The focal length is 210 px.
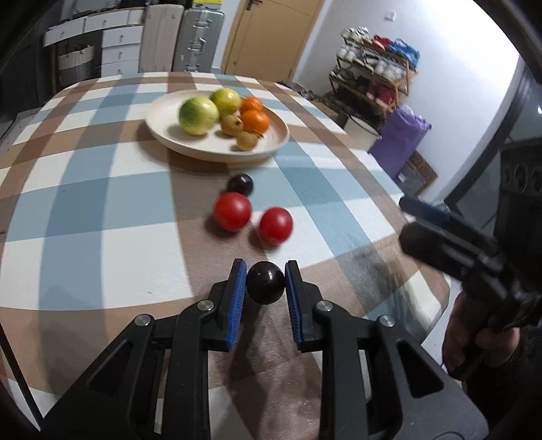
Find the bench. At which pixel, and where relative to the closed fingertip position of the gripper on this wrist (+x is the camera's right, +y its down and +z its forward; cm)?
(101, 216), offset (-15.6, -3.0, 2.4)

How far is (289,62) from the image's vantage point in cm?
235.5

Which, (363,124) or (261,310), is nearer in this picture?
(261,310)

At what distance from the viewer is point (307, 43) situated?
2.143 metres

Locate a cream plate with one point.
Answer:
[189,144]

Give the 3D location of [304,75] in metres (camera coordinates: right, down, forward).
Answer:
(0.551, -1.930, 2.462)

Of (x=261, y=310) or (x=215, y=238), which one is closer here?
(x=261, y=310)

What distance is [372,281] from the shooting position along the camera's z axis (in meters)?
0.206

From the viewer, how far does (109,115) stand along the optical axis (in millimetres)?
261

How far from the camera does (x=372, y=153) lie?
1466 millimetres

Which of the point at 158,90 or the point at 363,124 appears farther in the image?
the point at 363,124

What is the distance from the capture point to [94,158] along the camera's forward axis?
193 millimetres

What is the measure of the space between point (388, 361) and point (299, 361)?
0.379ft

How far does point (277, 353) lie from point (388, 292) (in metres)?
0.153

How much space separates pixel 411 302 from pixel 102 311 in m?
0.327

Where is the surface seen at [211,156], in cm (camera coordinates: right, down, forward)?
(-6.0, -6.2, 22.3)

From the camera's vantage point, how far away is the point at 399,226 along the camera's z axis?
0.974ft

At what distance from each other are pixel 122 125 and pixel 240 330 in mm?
327

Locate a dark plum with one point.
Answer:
(265,283)

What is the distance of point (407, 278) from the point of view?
226 mm
